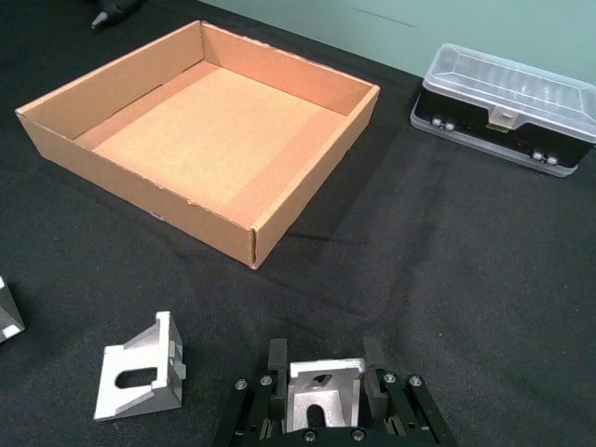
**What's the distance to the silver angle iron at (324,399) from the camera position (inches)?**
about 6.3 in

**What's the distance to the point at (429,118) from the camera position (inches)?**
about 13.6 in

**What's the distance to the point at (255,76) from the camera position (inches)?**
about 14.9 in

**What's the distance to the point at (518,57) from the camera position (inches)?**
about 23.3 in

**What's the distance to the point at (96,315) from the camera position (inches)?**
about 8.2 in

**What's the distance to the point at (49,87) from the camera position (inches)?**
about 13.4 in

